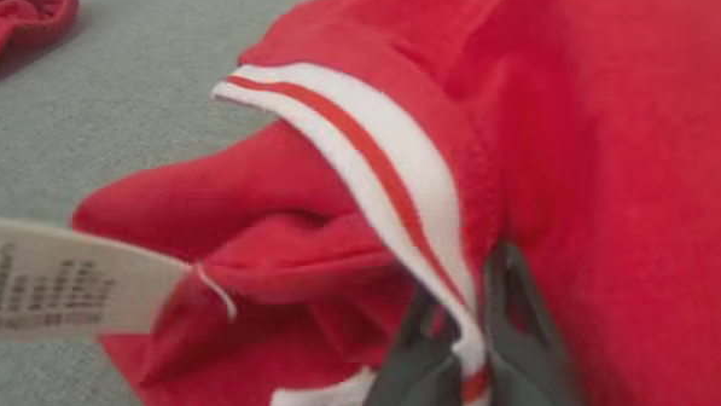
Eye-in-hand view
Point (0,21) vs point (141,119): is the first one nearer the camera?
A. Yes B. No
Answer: B
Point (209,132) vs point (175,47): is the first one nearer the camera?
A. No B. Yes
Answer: B
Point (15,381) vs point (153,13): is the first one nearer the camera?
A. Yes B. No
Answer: A
